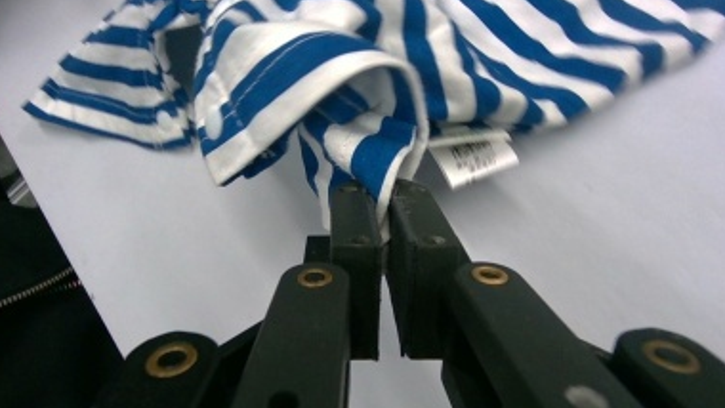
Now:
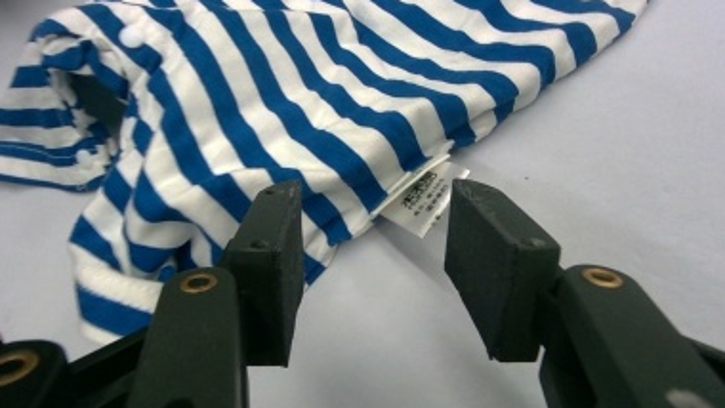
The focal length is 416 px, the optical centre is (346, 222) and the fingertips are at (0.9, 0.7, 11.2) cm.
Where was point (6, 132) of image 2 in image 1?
[85, 83]
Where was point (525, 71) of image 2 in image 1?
[596, 90]
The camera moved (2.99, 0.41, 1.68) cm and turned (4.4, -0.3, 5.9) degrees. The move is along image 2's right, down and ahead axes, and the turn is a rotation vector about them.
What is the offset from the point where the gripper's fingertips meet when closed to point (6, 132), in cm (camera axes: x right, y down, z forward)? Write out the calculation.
Match in image 1: (85, 83)
Lens distortion: small
With the camera's turn undone = (85, 83) rotated by (-4.4, 0.3, -5.9) degrees = (82, 145)
Disparity in x = 82 - 6 = 76 px
Pixels from centre = 82 - 346 = -264 px
Depth = (focal length * move right - pixels from centre * move ahead) / disparity = (416 * 2.99 - (-264) * 1.68) / 76 = (1243.84 - (-443.52)) / 76 = 1687.36 / 76 = 22.2 cm
Right of the camera ~ -18.4 cm
Down from the camera ~ -4.9 cm
Offset = (right, down, depth) - fingertips = (-18.4, -4.9, 22.2) - (0.9, 0.7, 11.2) = (-19.3, -5.6, 11.0) cm
Is that point where the fingertips would close? no
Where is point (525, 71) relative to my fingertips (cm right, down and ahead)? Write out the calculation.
Match in image 1: (596, 90)
Lens distortion: small
With the camera's turn undone = (596, 90) rotated by (-4.4, 0.3, -5.9) degrees = (580, 100)
Disparity in x = 580 - 525 = 55 px
Pixels from centre = 580 - 346 = 234 px
Depth = (focal length * move right - pixels from centre * move ahead) / disparity = (416 * 2.99 - 234 * 1.68) / 55 = (1243.84 - 393.12) / 55 = 850.72 / 55 = 15.5 cm
Right of the camera = (x - centre x) * depth / focal length = (525 - 346) * 15.5 / 416 = 6.7 cm
Down from the camera = (y - centre y) * depth / focal length = (71 - 222) * 15.5 / 416 = -5.6 cm
Offset = (right, down, depth) - fingertips = (6.7, -5.6, 15.5) - (0.9, 0.7, 11.2) = (5.8, -6.3, 4.3) cm
Is that point where the fingertips would close? no
